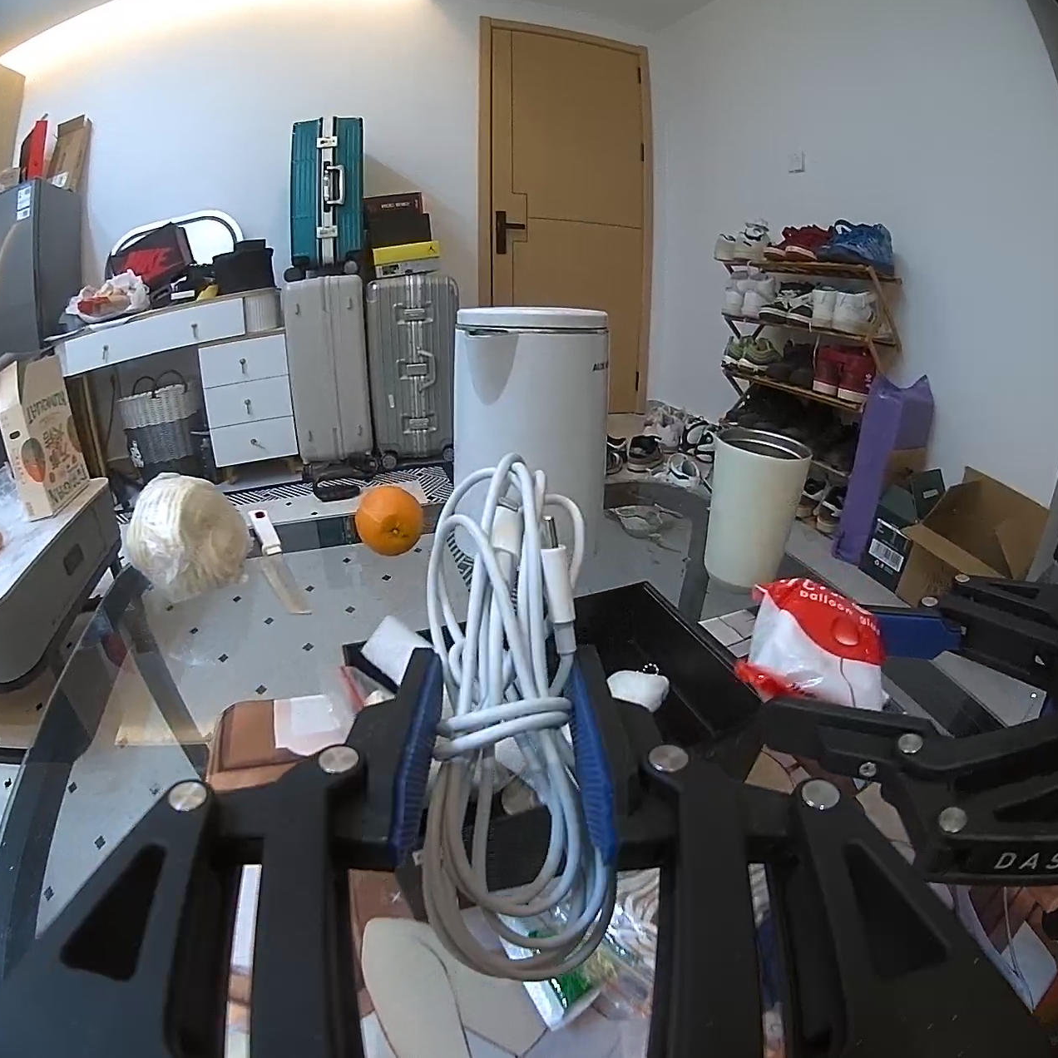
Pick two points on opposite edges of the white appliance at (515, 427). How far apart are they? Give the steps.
Actual size ≈ 13.2 cm
Edges: (454, 426), (606, 429)
Size in the image = √((606 − 454)² + (429 − 426)²) = 152 px
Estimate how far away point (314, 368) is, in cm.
172.4
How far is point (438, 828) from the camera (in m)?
0.10
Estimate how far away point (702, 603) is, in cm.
40.5
